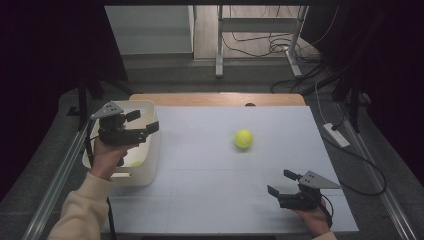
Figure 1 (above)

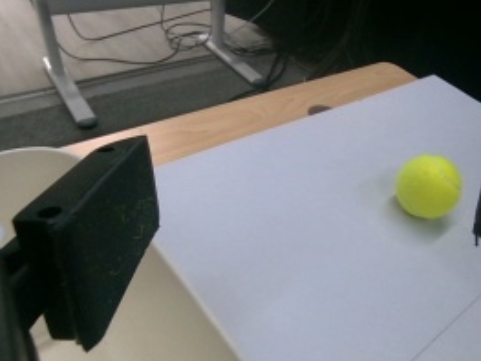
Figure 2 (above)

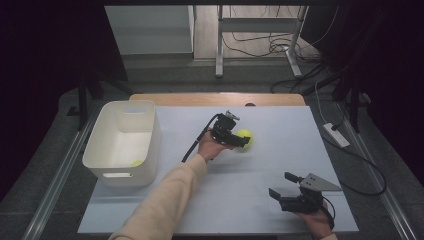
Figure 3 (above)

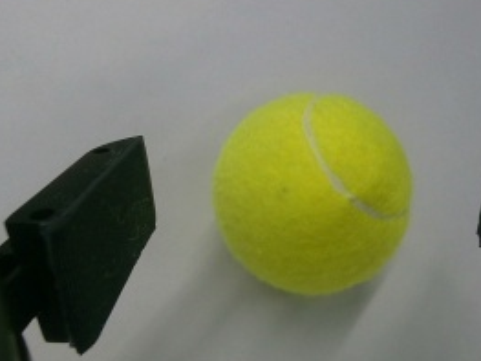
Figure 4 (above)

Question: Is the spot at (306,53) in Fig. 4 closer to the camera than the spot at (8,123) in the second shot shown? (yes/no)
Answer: yes

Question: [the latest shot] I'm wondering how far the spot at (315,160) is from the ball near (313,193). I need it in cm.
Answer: 0.9 centimetres

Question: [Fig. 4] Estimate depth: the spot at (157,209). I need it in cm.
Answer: 16.3 centimetres

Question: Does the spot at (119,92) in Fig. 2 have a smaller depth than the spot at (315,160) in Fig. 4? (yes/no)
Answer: no

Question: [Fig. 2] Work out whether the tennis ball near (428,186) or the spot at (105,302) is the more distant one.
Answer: the tennis ball near (428,186)

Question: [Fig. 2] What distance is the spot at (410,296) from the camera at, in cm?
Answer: 33.5 centimetres

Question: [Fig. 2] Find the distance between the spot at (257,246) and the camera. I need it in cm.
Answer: 36.4 centimetres

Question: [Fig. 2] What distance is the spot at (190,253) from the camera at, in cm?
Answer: 35.1 centimetres

